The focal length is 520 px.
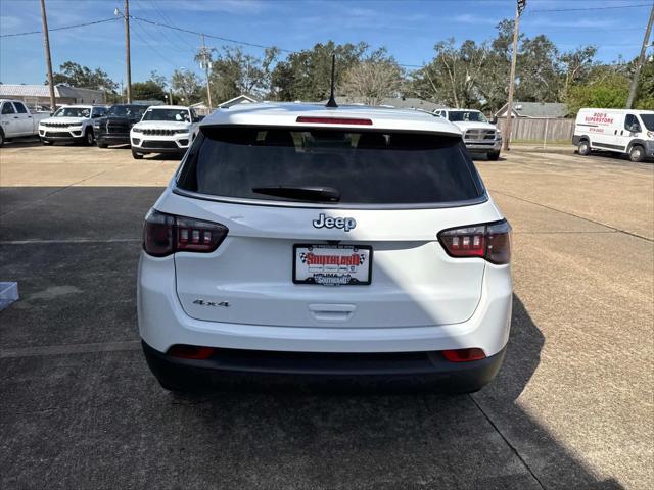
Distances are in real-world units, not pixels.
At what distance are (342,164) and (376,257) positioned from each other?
474 millimetres

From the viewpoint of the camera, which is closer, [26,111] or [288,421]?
[288,421]

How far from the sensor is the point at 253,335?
7.63 feet

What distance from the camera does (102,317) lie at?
4293 millimetres

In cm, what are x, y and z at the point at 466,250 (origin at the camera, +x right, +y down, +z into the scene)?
(65, 3, 239)

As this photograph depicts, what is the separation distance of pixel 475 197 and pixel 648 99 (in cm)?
4517

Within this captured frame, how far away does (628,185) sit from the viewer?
1488 cm

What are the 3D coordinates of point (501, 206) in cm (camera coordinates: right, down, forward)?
(351, -77, 1041)

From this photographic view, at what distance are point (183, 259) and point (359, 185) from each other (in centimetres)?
87

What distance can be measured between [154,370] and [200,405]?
625 mm

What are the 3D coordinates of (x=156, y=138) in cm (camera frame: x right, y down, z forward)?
(-564, -354, 1716)

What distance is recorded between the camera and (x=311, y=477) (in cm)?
248

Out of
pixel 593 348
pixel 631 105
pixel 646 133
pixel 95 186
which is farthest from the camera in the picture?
pixel 631 105

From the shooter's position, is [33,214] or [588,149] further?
[588,149]

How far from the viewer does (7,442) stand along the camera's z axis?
2.67 m

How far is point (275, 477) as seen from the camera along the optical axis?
2.47m

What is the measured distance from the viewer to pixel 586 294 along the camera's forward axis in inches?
206

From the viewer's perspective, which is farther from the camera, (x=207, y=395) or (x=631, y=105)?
(x=631, y=105)

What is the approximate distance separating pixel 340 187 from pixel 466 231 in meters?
0.61

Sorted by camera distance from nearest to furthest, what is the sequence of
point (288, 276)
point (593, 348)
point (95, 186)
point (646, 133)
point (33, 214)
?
1. point (288, 276)
2. point (593, 348)
3. point (33, 214)
4. point (95, 186)
5. point (646, 133)

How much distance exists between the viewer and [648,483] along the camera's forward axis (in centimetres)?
252

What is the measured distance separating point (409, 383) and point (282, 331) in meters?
0.64

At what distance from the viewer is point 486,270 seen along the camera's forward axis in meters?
2.45
